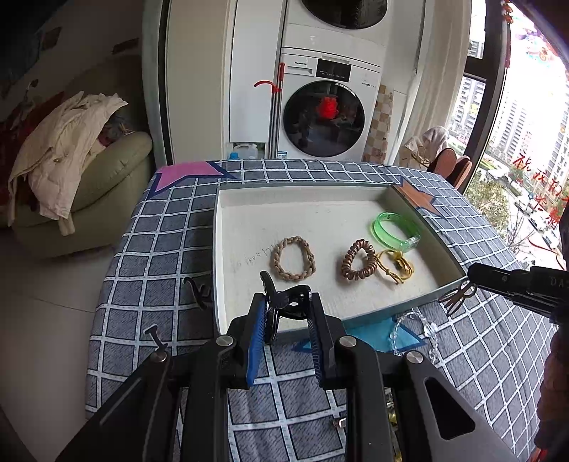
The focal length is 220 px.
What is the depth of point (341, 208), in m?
0.33
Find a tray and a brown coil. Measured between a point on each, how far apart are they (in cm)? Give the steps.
Tray: at (334, 215), depth: about 31.4 cm
Brown coil: at (348, 273), depth: about 22.6 cm
Gap across the image: about 7.2 cm
Depth gap = 31.4 - 22.6 = 8.8 cm
Total distance = sqrt(gap across the image^2 + depth gap^2) = sqrt(7.2^2 + 8.8^2) = 11.4 cm
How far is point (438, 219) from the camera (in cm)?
35.4
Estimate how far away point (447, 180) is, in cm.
83.8
